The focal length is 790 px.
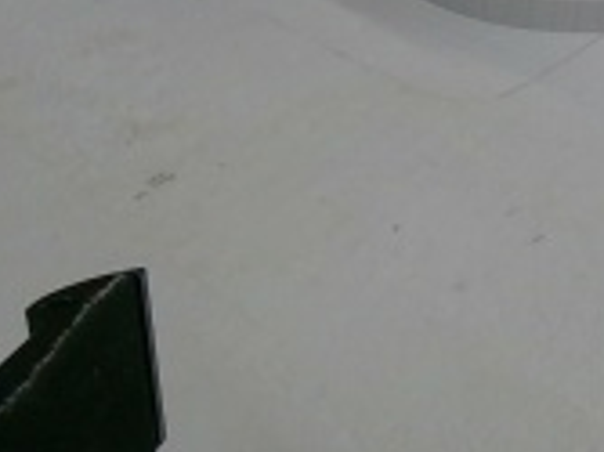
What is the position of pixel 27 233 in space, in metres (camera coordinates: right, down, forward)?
(-0.085, 0.003, 0.259)

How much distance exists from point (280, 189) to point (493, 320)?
0.286 ft

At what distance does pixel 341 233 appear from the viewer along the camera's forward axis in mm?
247

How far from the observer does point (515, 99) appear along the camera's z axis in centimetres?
29.4

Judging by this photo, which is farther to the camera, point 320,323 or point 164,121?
point 164,121

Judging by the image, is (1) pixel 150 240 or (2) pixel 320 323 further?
(1) pixel 150 240

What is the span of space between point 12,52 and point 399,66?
0.16 metres

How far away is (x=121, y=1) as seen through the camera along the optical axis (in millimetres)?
377

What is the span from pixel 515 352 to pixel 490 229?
0.05m

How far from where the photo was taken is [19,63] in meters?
0.34

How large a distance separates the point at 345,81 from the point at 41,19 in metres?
0.15

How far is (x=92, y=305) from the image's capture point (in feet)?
0.29

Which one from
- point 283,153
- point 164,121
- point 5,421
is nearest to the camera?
point 5,421

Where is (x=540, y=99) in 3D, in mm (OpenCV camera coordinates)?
(91, -48, 293)

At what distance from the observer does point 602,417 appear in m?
0.19

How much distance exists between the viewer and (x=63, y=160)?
28.7 cm

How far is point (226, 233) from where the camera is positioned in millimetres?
251

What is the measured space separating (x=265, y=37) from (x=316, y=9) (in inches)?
1.26

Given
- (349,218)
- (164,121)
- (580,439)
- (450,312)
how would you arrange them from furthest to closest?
1. (164,121)
2. (349,218)
3. (450,312)
4. (580,439)

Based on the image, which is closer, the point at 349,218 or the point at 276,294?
the point at 276,294

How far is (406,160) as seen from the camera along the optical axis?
27.1cm

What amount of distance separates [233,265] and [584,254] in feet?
0.35

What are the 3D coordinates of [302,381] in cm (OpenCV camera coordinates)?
(0.1, 4.1, 20.4)
